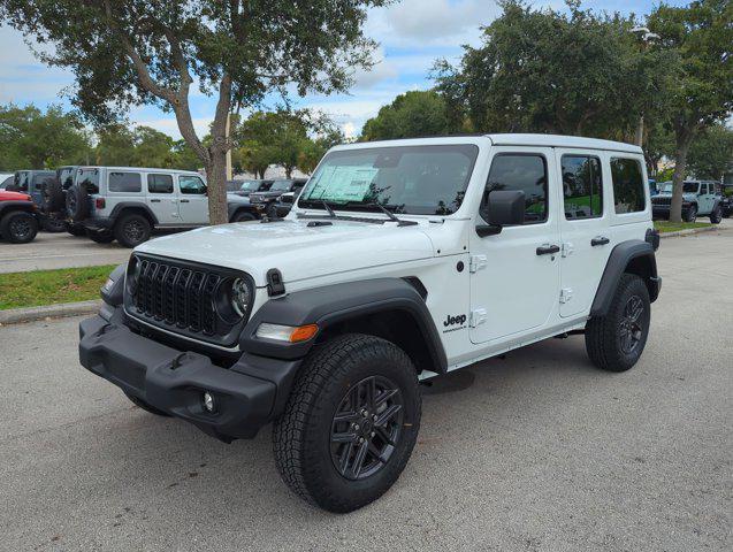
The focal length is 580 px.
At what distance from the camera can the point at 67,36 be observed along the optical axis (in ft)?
31.7

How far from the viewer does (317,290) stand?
2.64 metres

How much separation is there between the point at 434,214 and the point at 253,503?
188 cm

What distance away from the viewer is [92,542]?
8.54ft

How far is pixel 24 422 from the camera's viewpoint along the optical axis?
12.6 feet

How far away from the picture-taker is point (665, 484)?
10.2ft

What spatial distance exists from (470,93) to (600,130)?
438 centimetres

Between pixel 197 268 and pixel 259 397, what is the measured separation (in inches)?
31.6

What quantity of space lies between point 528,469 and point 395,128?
36223 mm

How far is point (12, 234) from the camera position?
13492 mm

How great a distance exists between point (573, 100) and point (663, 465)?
1410cm

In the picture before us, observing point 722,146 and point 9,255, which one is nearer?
point 9,255

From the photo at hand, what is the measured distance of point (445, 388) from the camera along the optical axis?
4.52 m

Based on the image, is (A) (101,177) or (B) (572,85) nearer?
(A) (101,177)

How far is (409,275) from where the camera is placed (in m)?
3.05

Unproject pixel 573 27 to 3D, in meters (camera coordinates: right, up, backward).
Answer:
(5.44, 6.54, -15.14)

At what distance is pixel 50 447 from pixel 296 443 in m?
1.92

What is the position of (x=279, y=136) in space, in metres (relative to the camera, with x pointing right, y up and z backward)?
(-1.74, 2.77, -11.44)

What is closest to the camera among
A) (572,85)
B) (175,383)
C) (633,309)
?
(175,383)

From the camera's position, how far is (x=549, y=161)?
3.97 m

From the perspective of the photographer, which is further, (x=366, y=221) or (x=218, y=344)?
(x=366, y=221)

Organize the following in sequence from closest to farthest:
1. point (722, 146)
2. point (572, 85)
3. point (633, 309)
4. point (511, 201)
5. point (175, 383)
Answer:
1. point (175, 383)
2. point (511, 201)
3. point (633, 309)
4. point (572, 85)
5. point (722, 146)

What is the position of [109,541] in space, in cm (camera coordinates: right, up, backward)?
(-116, -120, -261)
